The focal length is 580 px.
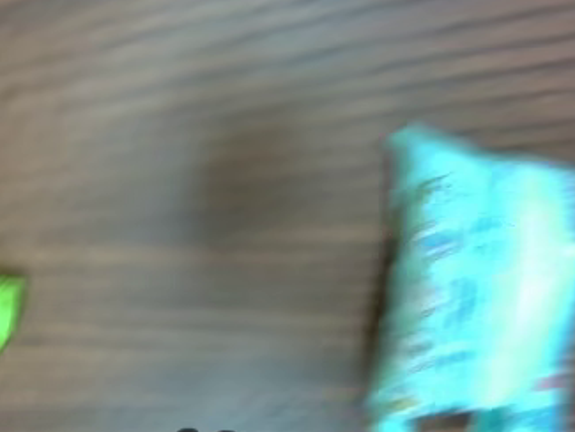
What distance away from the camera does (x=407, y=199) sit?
222 mm

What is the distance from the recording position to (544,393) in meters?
0.223

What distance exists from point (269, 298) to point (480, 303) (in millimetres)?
77

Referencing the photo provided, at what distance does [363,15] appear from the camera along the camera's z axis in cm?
21.3

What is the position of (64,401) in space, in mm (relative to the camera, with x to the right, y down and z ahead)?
(-96, 80, 232)

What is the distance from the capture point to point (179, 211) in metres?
0.221

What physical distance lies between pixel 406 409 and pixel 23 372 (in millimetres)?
157

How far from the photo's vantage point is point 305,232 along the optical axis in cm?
22.6

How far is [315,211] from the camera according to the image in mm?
225

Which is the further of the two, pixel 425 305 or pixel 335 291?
pixel 335 291

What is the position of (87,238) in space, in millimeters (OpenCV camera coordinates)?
(-80, 9, 220)

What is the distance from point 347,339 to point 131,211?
10.0 cm

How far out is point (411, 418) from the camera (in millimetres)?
242

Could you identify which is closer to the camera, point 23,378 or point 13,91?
point 13,91

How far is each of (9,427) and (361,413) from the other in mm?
153

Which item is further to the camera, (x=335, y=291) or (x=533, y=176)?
(x=335, y=291)

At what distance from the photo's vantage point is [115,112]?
0.698 ft

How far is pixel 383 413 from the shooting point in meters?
0.232

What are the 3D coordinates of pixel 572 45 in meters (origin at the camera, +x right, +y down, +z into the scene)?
(0.098, -0.059, 0.220)

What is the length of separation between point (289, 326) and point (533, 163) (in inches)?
4.30

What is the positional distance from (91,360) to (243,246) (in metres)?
0.081
